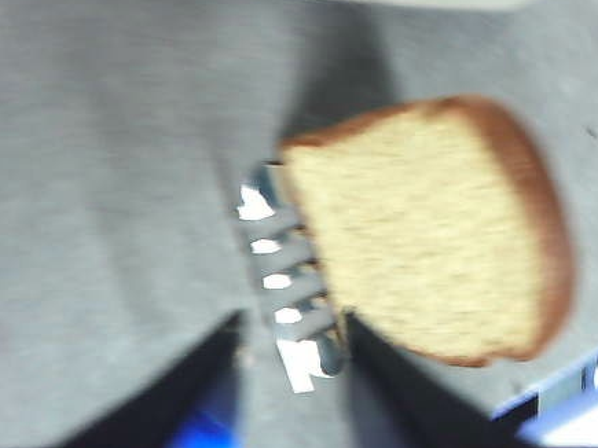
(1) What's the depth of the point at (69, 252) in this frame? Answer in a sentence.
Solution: In camera coordinates, the point at (69, 252) has a depth of 29.6 cm.
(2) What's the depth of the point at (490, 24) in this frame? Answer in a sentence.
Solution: In camera coordinates, the point at (490, 24) has a depth of 37.2 cm.
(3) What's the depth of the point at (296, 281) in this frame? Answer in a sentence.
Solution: In camera coordinates, the point at (296, 281) has a depth of 32.9 cm.
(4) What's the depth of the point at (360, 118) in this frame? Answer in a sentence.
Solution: In camera coordinates, the point at (360, 118) has a depth of 33.9 cm.
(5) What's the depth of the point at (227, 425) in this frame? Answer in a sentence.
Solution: In camera coordinates, the point at (227, 425) has a depth of 10.9 cm.
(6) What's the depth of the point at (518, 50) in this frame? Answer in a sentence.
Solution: In camera coordinates, the point at (518, 50) has a depth of 37.8 cm.
